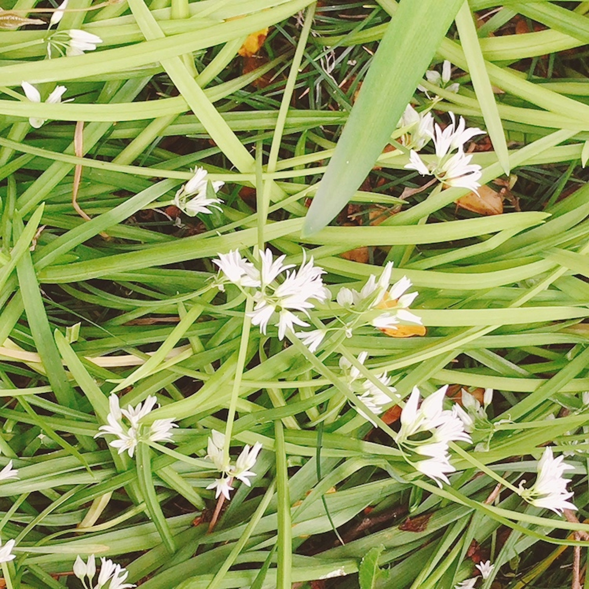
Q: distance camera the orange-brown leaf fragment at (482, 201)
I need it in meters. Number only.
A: 0.463
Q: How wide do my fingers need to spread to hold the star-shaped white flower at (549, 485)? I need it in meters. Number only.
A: 0.029
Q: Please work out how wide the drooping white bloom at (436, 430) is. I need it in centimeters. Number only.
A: 3.1
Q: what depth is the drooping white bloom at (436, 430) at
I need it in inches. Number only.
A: 15.2
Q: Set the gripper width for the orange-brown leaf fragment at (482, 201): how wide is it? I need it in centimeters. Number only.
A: 1.5
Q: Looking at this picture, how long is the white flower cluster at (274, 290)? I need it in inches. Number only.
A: 1.9
